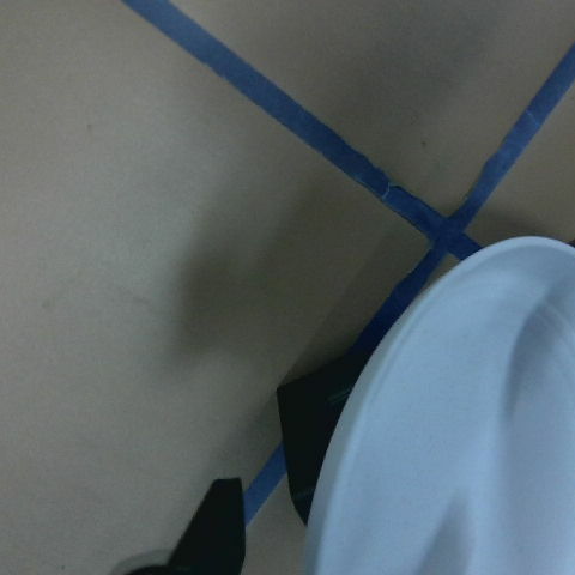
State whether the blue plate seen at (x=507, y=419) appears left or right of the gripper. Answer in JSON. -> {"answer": "right"}
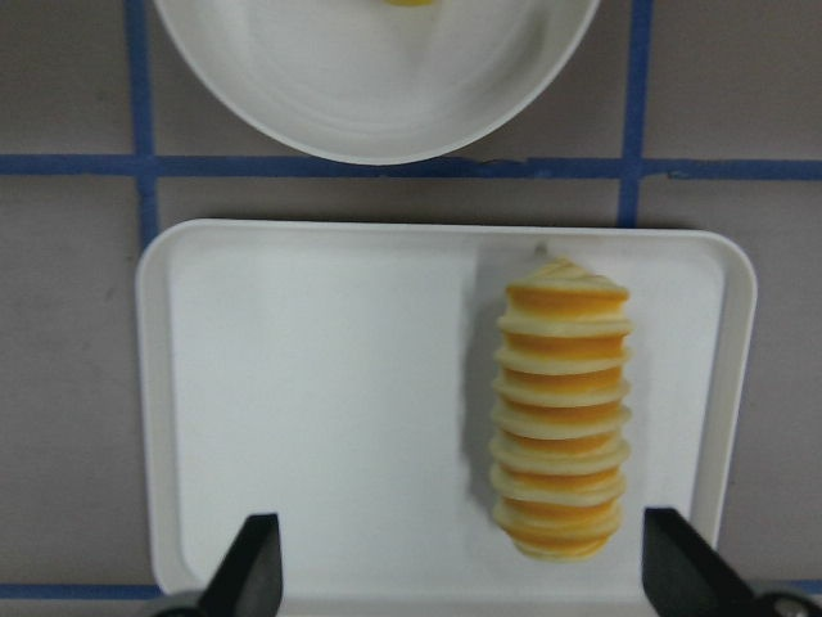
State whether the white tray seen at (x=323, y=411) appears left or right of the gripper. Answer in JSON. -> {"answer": "left"}
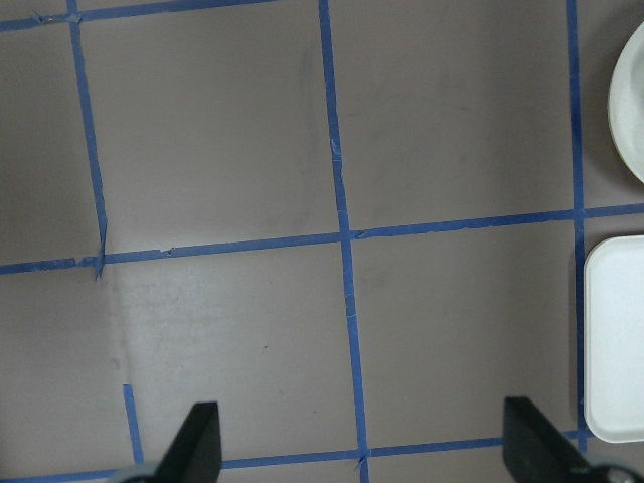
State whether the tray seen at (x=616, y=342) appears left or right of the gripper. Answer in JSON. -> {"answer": "right"}
